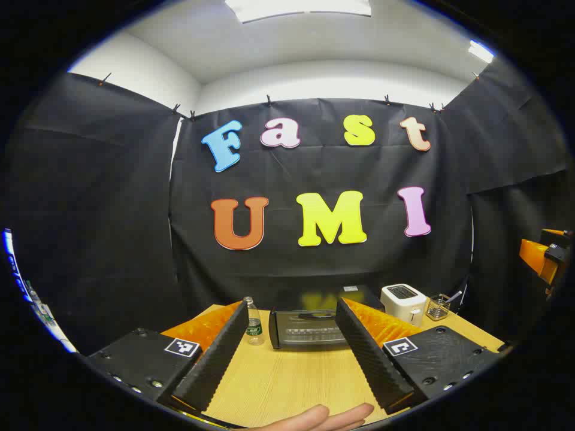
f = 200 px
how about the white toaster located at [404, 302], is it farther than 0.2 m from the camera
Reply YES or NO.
YES

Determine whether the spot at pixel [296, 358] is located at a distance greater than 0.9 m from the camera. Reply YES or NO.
NO

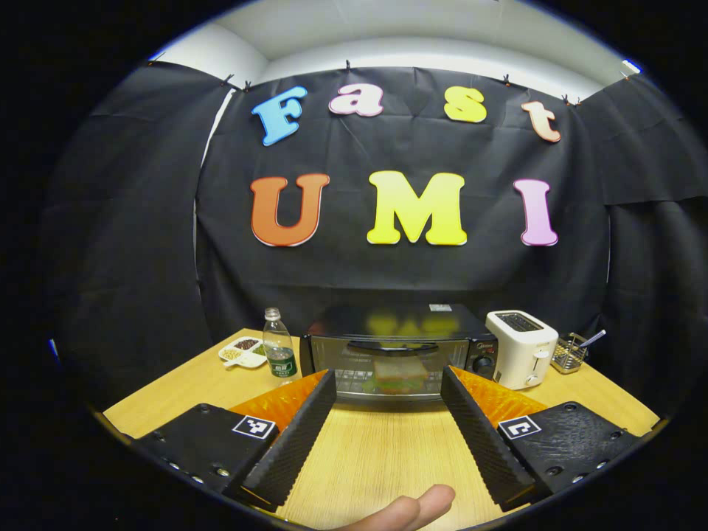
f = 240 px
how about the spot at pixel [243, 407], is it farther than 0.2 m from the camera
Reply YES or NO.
NO

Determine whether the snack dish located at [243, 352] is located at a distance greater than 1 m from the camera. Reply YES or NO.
NO

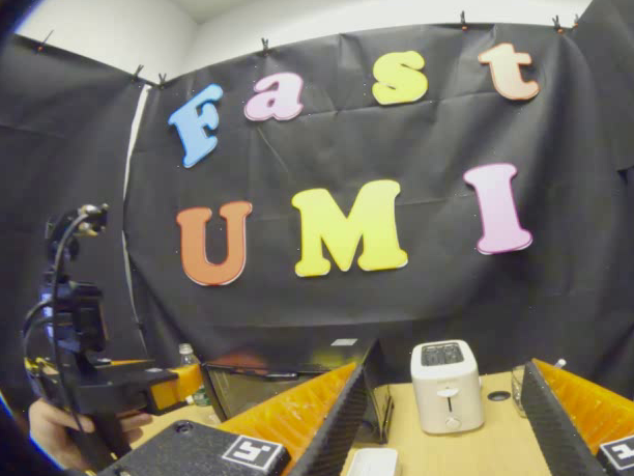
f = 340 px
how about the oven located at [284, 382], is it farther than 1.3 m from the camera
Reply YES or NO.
NO

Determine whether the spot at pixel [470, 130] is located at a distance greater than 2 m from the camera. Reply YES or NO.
NO

